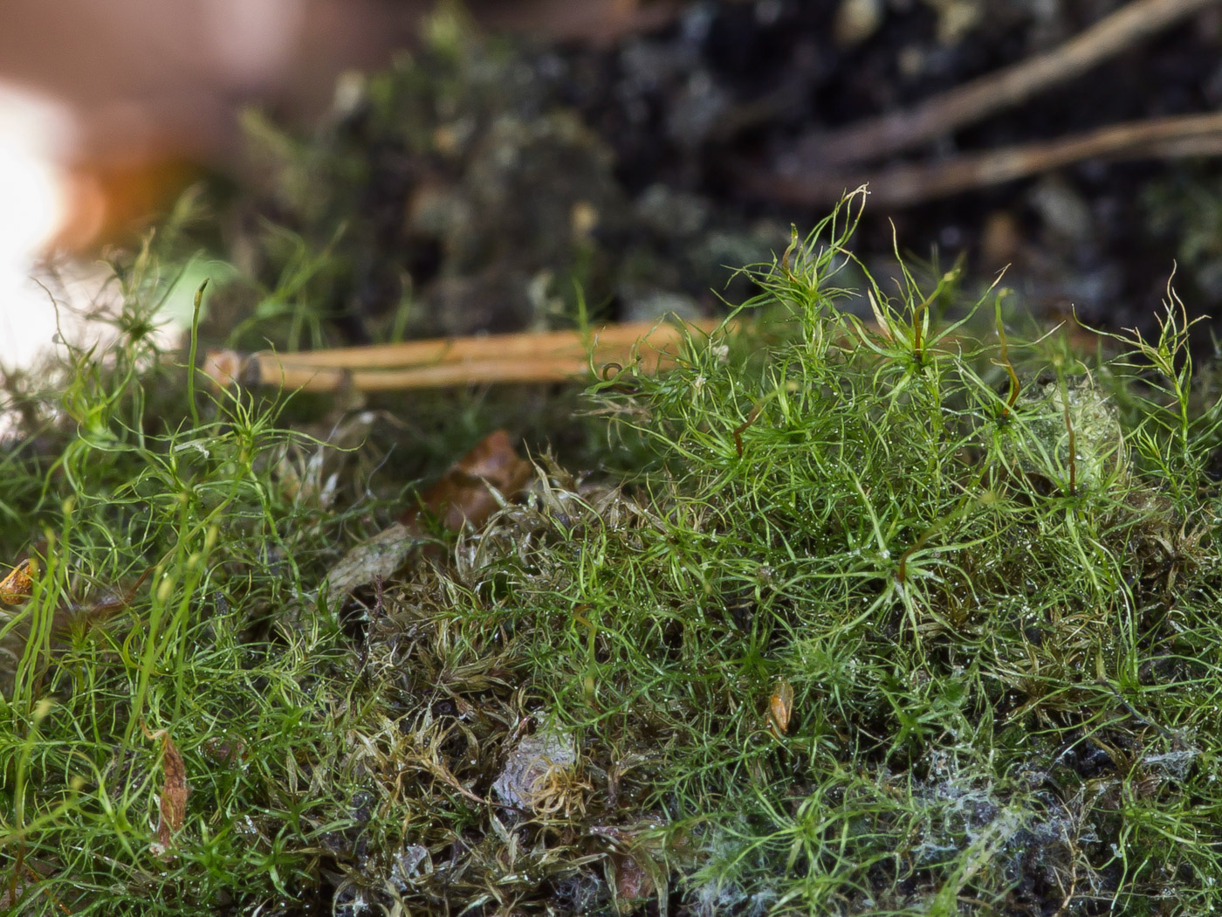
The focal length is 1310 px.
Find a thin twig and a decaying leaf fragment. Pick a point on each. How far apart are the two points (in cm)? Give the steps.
Thin twig: pixel (457, 361), depth ≈ 8.3 cm
Decaying leaf fragment: pixel (445, 504), depth ≈ 7.1 cm
Offset across the image ≈ 0.9 cm
Depth offset = 8.3 - 7.1 = 1.2 cm
Total distance = sqrt(offset across the image^2 + depth offset^2) = sqrt(0.9^2 + 1.2^2) = 1.5 cm
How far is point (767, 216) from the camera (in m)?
0.10
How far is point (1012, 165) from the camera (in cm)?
9.4
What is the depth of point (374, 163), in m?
0.10
